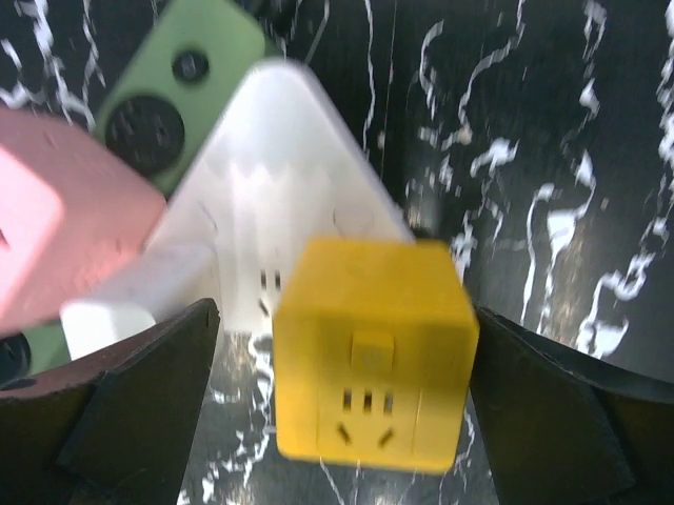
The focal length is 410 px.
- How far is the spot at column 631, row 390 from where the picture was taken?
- Around 7 cm.
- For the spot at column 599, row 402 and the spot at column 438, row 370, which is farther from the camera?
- The spot at column 438, row 370.
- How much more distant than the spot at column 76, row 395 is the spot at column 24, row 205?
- Around 5 cm.
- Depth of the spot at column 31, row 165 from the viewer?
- Around 12 cm.
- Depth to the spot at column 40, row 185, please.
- Around 12 cm.
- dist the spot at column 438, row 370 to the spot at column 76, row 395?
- Around 8 cm.
